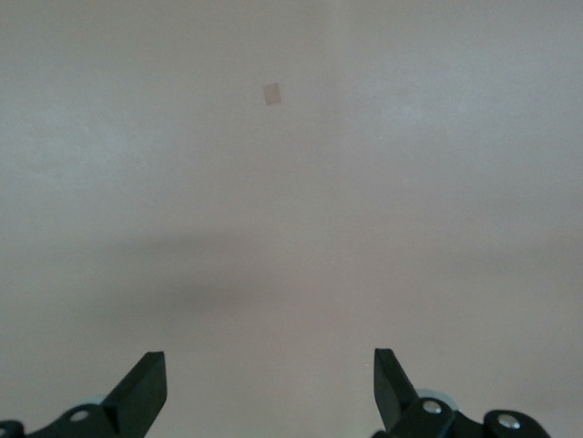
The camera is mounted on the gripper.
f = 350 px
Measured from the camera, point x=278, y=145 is 54.4 centimeters away.
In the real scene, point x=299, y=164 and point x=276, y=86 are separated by 12.1 centimeters, point to point.
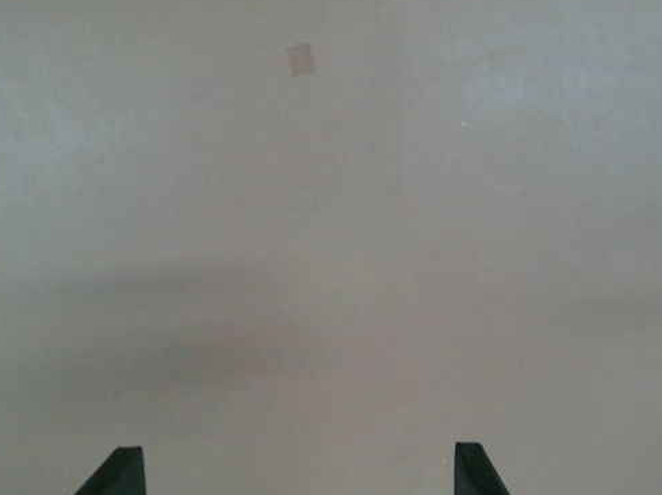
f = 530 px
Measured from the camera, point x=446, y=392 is 58.6 centimeters away.
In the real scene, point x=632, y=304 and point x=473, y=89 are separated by 29.1 centimeters, point to point.
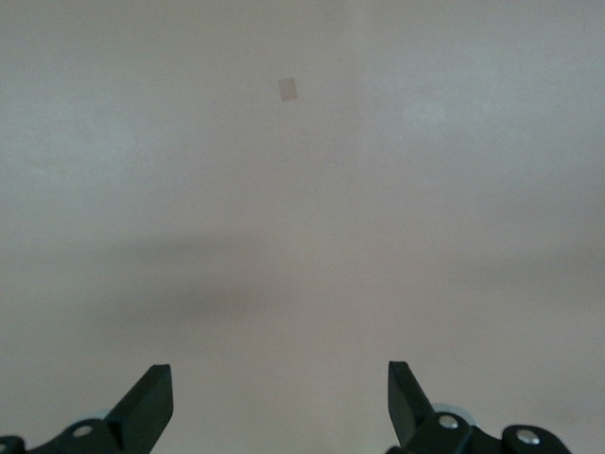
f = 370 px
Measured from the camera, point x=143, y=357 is 60.1 centimeters away.
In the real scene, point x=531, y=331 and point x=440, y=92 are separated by 40.3 centimeters, point to point.
